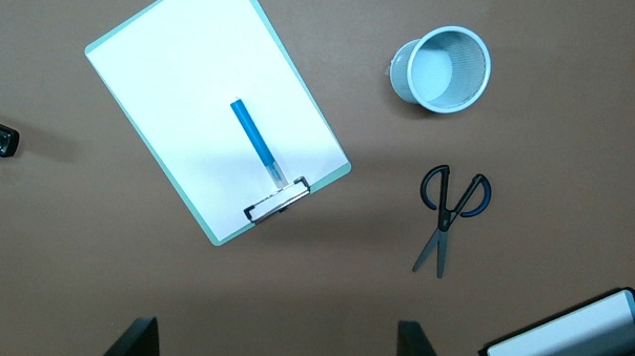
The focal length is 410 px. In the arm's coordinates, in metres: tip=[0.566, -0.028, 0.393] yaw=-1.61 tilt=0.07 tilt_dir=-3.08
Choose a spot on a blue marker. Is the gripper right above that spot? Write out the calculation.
Blue marker: pixel (239, 108)
Where the gripper would land: (295, 172)
Offset right in the picture ≈ -0.069 m
Offset up in the picture ≈ 0.086 m
Picture right, in the arm's axes = (cos(yaw), sin(yaw)) = (cos(-1.61), sin(-1.61)) = (-0.039, -0.999)
Picture up, in the arm's axes = (-sin(yaw), cos(yaw)) = (0.999, -0.039)
Move = offset right · picture right + offset up · picture up = -0.069 · (-0.039, -0.999) + 0.086 · (0.999, -0.039) = (0.089, 0.066) m
Goal = tip + move = (0.566, -0.028) + (0.089, 0.066) = (0.655, 0.038) m
Distance to move = √(0.089² + 0.066²) = 0.111 m
Lined up (within 0.02 m)? 0.111 ≥ 0.02, so no
